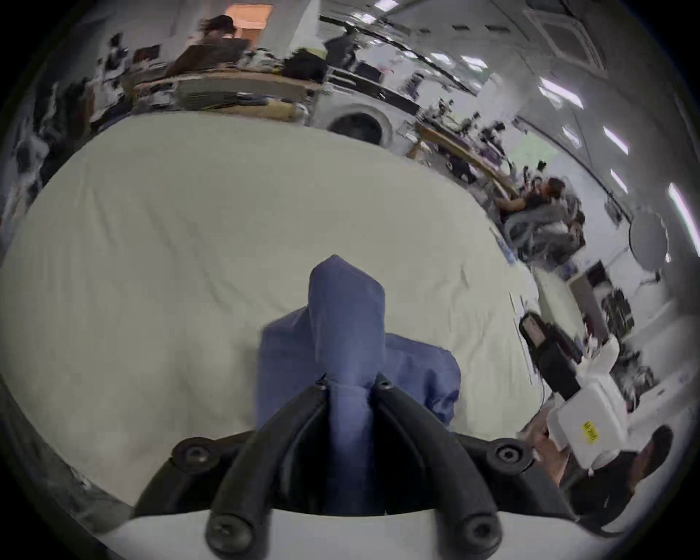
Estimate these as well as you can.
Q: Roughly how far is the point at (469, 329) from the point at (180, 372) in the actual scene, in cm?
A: 49.9 cm
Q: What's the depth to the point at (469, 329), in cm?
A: 38.9 cm
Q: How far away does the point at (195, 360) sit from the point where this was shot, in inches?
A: 7.3 in
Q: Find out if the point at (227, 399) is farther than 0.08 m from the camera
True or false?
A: True
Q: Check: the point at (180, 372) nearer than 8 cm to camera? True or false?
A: False
